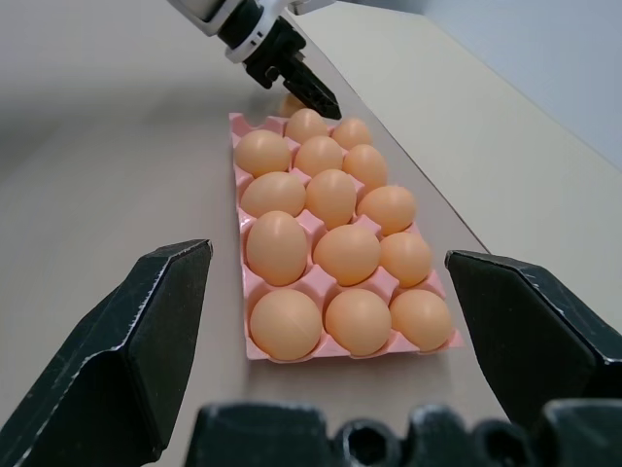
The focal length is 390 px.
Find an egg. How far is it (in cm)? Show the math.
Location: (277, 238)
Edge pixels: (246, 248), (307, 248)
Size in pixels = 307 - 246 = 61 px
Real size ≈ 3.8 cm
Depth = focal length × real size / size in pixels = 390 × 3.8 / 61 = 24.3 cm
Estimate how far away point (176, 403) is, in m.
0.07
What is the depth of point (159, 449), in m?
0.07
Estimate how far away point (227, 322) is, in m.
0.24
